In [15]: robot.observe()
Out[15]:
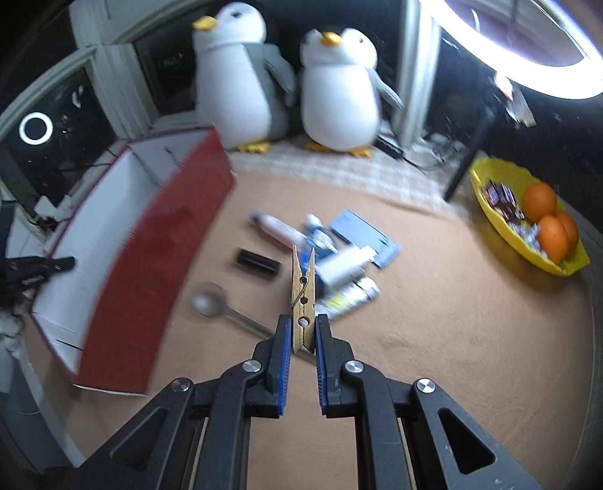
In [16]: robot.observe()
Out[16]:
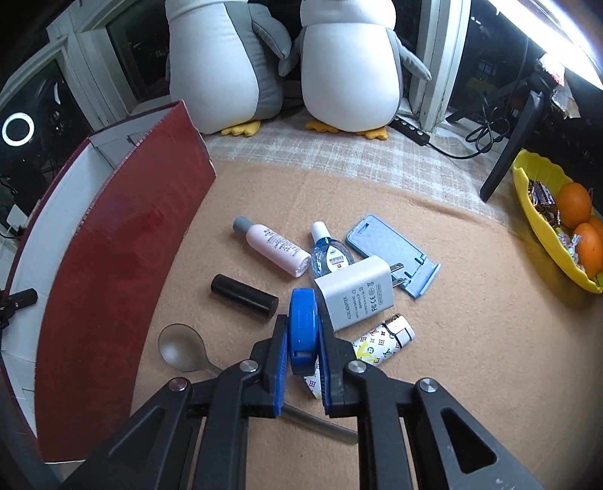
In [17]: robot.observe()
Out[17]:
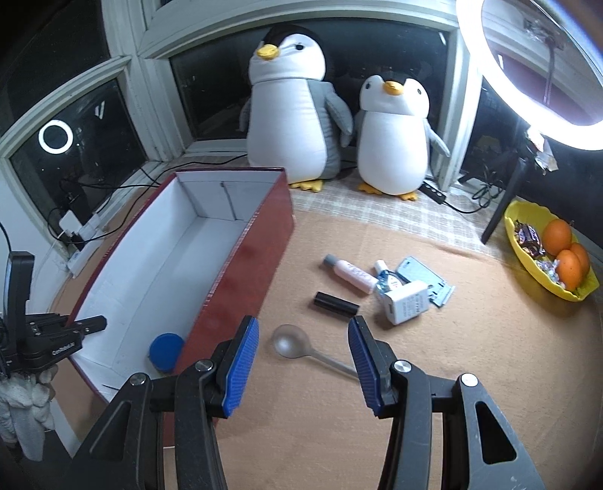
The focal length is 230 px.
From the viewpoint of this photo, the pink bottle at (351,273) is 27.1 cm away.
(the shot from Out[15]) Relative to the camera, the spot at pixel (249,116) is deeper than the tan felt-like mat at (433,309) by 9.6 cm.
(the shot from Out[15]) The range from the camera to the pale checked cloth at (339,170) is 32.9 cm.
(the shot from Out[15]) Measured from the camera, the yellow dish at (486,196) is 24.5 cm away.
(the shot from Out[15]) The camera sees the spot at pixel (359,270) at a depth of 22.3 cm.
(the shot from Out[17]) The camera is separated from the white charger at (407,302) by 22.8 cm.
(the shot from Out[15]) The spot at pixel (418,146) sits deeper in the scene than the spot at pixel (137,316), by 17.6 cm.
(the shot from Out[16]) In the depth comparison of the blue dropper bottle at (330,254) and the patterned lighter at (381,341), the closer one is the patterned lighter.
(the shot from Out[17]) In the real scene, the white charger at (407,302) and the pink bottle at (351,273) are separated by 7.5 cm, point to point.
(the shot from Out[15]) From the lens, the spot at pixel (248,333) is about 21.8 cm away.
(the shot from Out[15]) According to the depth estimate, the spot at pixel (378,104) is 27.7 cm from the camera.
